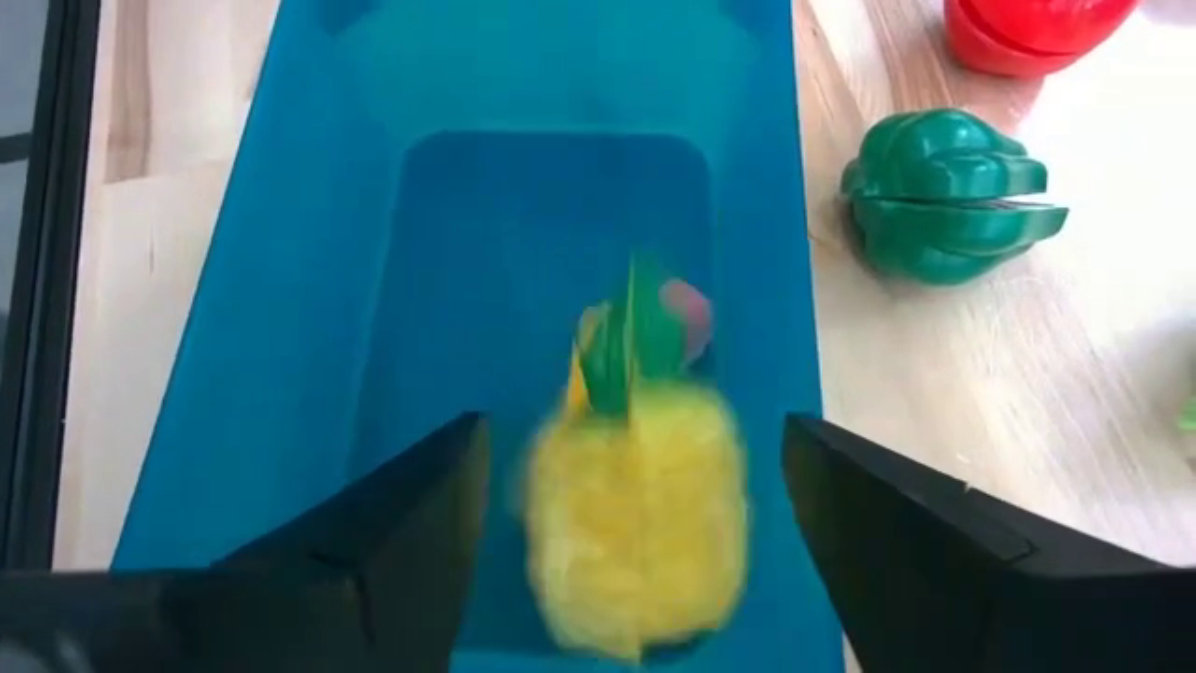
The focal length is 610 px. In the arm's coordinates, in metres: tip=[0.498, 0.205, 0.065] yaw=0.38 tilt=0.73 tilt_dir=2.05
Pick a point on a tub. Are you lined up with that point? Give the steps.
Tub: pixel (376, 281)
Going straight down, the gripper lands at: (653, 444)
Offset right in the picture ~ -0.087 m
Offset up in the picture ~ 0.064 m
Picture right, in the arm's axes = (cos(yaw), sin(yaw)) = (cos(0.38), sin(0.38)) = (0.929, 0.371)
Picture up, in the arm's axes = (-sin(yaw), cos(yaw)) = (-0.371, 0.929)
Move = offset right * picture right + offset up * picture up = -0.087 * (0.929, 0.371) + 0.064 * (-0.371, 0.929) = (-0.105, 0.027) m
New position = tip + move = (0.498, 0.205) + (-0.105, 0.027) = (0.393, 0.232) m
Distance to move = sqrt((-0.105)**2 + 0.027**2) = 0.108 m
Lined up (within 0.02 m)? 0.108 >= 0.02, so no
